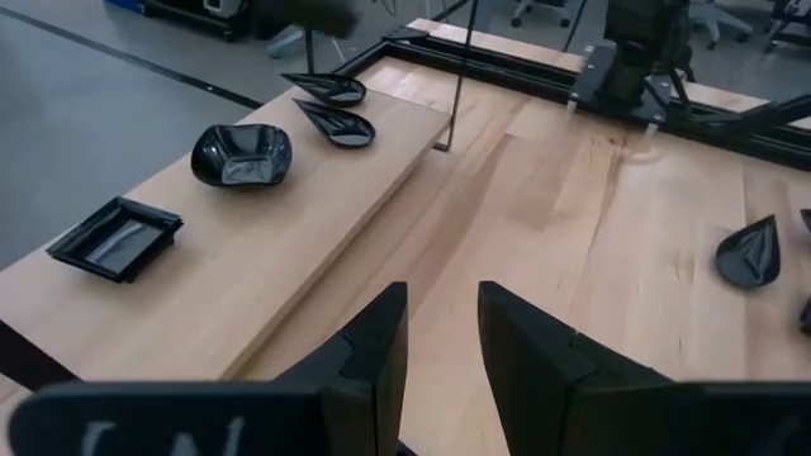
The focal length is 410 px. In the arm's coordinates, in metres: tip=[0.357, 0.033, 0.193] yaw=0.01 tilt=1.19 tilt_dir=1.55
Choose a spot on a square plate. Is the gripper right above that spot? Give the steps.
Square plate: pixel (122, 236)
Going straight down, the gripper lands: below the picture
Gap right in the picture ≈ -0.217 m
Gap up in the picture ≈ 0.156 m
Picture right, in the arm's axes = (cos(yaw), sin(yaw)) = (cos(0.01), sin(0.01)) = (1.000, 0.010)
Picture up, in the arm's axes = (-sin(yaw), cos(yaw)) = (-0.010, 1.000)
Move = gap right * picture right + gap up * picture up = -0.217 * (1.000, 0.010) + 0.156 * (-0.010, 1.000) = (-0.219, 0.154) m
Target = tip + move = (0.357, 0.033) + (-0.219, 0.154) = (0.138, 0.187) m
Distance to move = sqrt((-0.219)^2 + 0.154^2) = 0.268 m
Lined up (within 0.02 m)? 0.268 >= 0.02, so no
